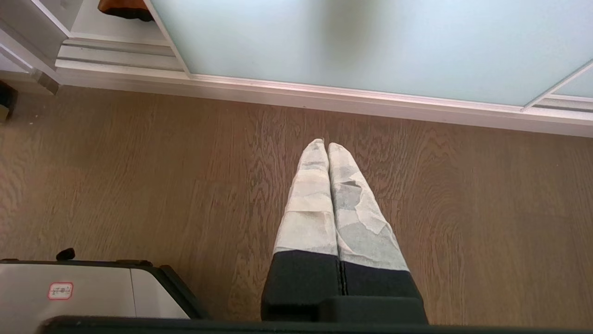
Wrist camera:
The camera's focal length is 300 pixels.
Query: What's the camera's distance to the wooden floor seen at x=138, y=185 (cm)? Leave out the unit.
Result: 75.8
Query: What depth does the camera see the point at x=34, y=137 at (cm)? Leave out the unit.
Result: 78.7
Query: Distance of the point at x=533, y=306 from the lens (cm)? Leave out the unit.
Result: 71.9
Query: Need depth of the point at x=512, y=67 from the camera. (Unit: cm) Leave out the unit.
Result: 61.8
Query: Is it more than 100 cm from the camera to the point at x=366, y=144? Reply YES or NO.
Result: NO.
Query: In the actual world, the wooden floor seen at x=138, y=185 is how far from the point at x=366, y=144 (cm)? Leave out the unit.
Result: 60.7
